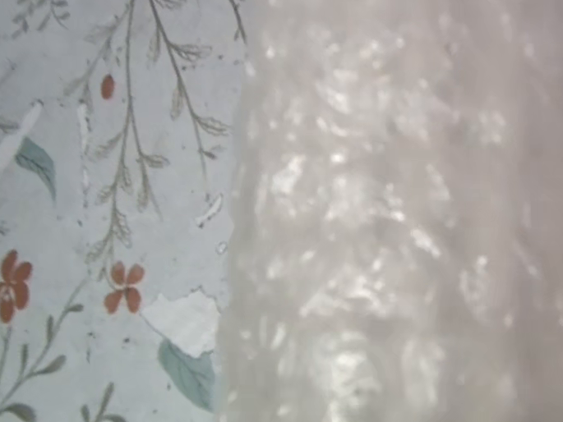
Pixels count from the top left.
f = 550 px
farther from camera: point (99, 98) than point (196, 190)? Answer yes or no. yes
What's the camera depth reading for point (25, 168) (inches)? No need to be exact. 8
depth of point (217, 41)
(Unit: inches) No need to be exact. 7
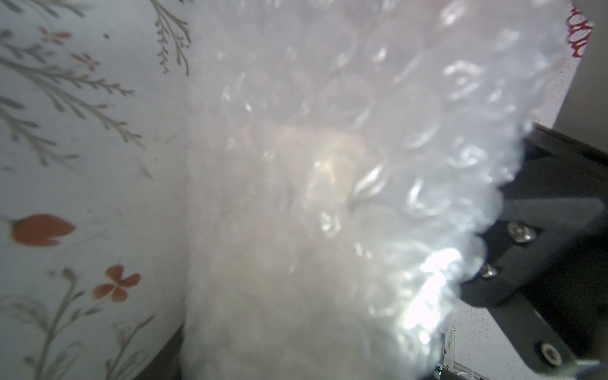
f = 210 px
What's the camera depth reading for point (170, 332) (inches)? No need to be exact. 3
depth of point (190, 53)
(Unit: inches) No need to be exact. 3
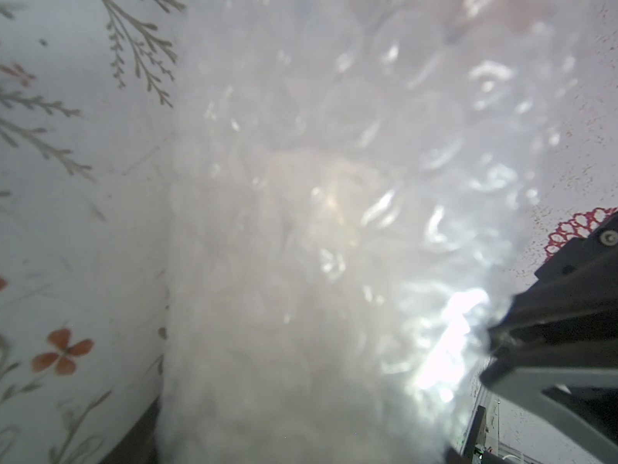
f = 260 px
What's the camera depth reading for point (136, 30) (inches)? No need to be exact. 3
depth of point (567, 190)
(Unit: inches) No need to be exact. 22
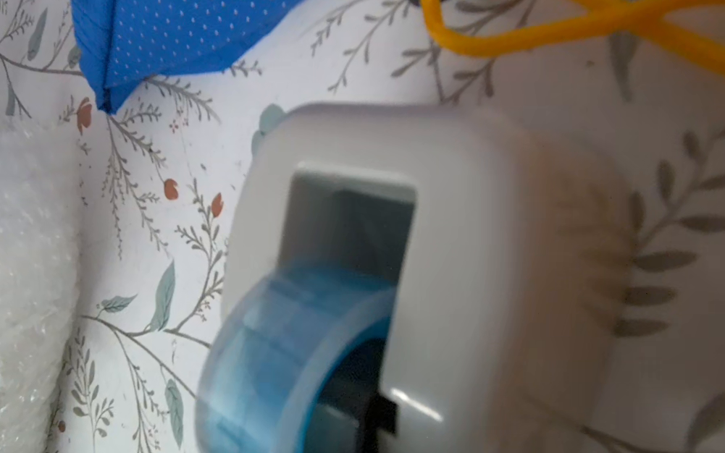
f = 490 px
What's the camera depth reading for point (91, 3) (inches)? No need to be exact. 6
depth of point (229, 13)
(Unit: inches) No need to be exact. 6
